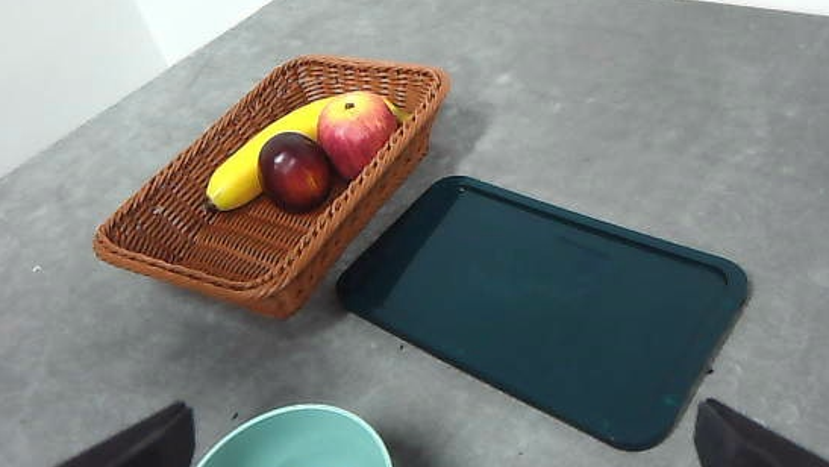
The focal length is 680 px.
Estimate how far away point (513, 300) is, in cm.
49.2
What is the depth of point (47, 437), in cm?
48.4
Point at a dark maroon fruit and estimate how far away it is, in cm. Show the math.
Position in the image: (296, 170)
Opposite edges: (270, 196), (319, 147)
Apparent span = sqrt((319 - 270)^2 + (196 - 147)^2) = 69 px
Actual span ≈ 5.9 cm
Depth = focal length * actual span / apparent span = 680 * 5.9 / 69 = 58.1 cm
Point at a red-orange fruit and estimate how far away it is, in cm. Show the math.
Position in the image: (356, 134)
Opposite edges: (326, 152), (385, 99)
Apparent span = sqrt((385 - 326)^2 + (152 - 99)^2) = 79 px
Actual span ≈ 7.0 cm
Depth = focal length * actual span / apparent span = 680 * 7.0 / 79 = 60.3 cm
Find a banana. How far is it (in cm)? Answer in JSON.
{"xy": [235, 179], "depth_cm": 59.2}
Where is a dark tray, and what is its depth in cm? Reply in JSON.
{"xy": [546, 305], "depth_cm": 48.2}
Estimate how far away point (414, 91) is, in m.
0.625
